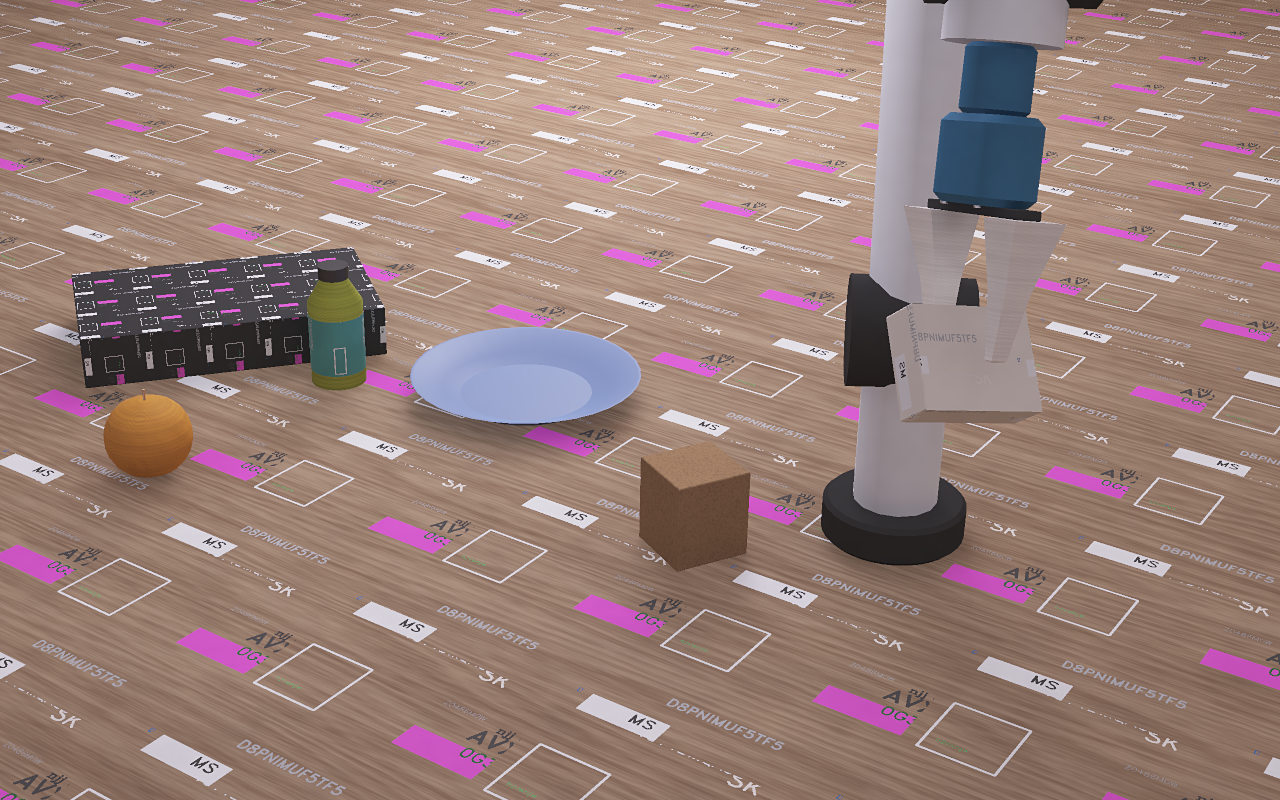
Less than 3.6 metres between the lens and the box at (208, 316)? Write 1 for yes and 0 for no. 1
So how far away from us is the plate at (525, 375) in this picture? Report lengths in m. 1.84
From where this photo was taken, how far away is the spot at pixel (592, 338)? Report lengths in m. 1.87
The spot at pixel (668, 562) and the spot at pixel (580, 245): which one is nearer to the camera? spot at pixel (668, 562)
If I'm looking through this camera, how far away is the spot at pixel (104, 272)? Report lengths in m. 1.94
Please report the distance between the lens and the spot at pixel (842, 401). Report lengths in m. 1.80
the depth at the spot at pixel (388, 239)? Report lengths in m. 2.19
